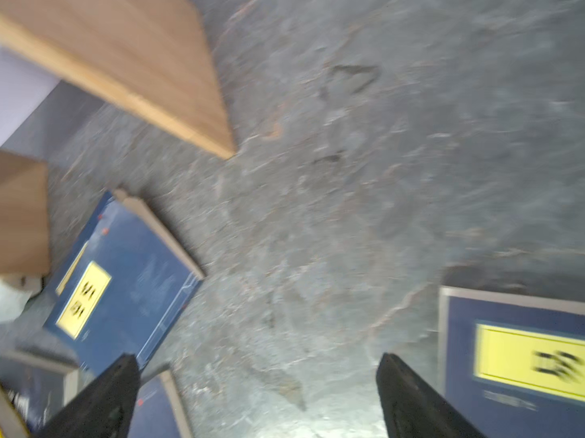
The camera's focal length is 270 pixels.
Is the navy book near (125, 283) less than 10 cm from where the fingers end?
Nope.

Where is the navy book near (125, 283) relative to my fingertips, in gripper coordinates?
Left 14.3 cm, then down 11.1 cm, then forward 17.6 cm.

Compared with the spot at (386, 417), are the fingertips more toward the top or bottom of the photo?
Top.

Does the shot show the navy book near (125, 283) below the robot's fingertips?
Nope.

